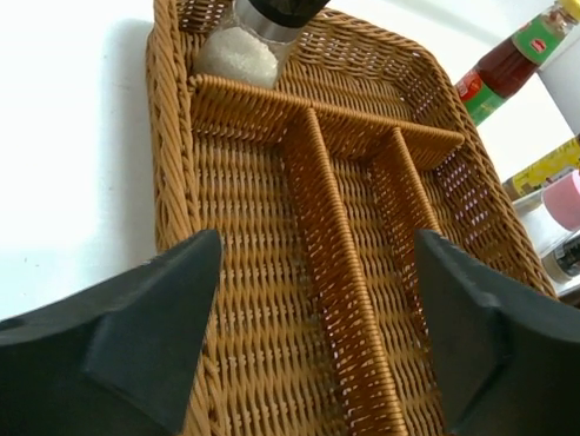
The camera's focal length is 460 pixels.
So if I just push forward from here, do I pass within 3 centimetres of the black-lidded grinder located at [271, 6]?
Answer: No.
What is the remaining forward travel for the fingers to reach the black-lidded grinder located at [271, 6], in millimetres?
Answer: Roughly 190 millimetres.
